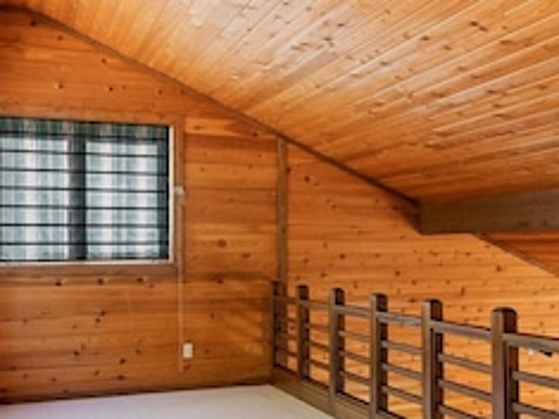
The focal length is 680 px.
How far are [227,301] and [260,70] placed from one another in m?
1.86

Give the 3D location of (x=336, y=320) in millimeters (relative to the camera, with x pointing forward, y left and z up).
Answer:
(4482, -381, -751)

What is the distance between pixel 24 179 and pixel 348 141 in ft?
7.89

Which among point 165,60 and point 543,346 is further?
point 165,60

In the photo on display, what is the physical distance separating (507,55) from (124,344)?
3.37 meters

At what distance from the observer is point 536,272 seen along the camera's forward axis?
20.0 ft

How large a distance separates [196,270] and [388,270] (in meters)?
1.67

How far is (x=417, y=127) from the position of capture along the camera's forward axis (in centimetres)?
449

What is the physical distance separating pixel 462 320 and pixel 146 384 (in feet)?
9.09

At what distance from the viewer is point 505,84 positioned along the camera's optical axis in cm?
357

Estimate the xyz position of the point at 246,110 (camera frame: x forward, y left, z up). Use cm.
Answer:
(550, 26, 75)

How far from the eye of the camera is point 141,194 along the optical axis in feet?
17.6

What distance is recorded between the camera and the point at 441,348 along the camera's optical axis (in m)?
3.47

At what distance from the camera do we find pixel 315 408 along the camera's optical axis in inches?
182

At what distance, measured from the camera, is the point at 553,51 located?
3149 millimetres

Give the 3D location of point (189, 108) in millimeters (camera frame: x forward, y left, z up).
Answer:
(5511, 711, 768)

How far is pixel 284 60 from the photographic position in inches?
172

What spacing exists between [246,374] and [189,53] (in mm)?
2507

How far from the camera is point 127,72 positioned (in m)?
5.36
